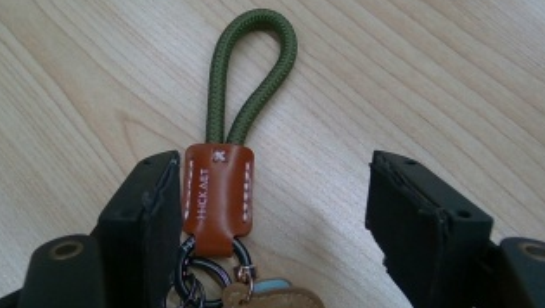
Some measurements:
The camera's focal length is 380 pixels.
Depth reading at pixel 473,191? No need to be exact. Answer: Approximately 15cm.
Quick one: depth of pixel 14,168? No need to be exact. Answer: Approximately 14cm.
Is it the case that pixel 6,265 is closer to the camera than pixel 400,30? (Y/N) Answer: Y.
Need depth of pixel 279,111 from the camera. No need to be exact. Answer: Approximately 16cm.
Give the depth of pixel 16,64 relative to the camera. No need to be exact. Answer: Approximately 16cm.
Has pixel 217,37 got more than 13cm of space between it and the camera? (Y/N) Answer: Y.
Kindly provide the distance between pixel 6,265 and pixel 473,191. No need to be exact. Answer: Approximately 18cm.
